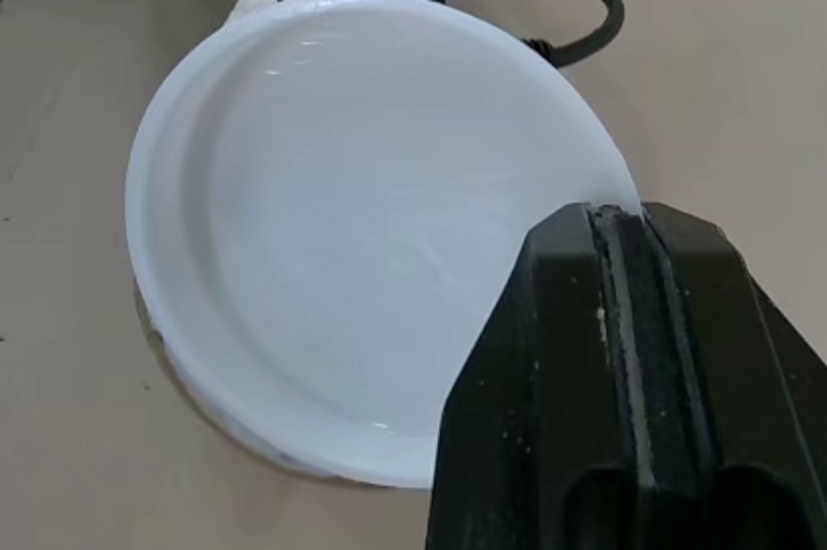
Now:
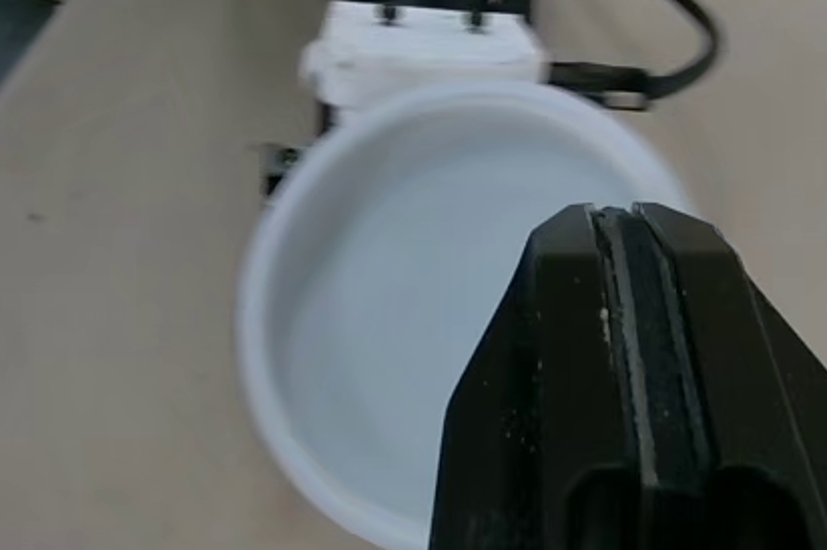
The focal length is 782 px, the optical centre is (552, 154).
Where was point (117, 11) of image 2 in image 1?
[36, 32]
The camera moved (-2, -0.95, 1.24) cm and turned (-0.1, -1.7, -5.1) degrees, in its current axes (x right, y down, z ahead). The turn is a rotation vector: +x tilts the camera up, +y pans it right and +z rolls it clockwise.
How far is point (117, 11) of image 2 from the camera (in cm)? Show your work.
In image 1: (36, 32)
Lens distortion: too large to triangulate
Depth by eye: about 25.3 cm
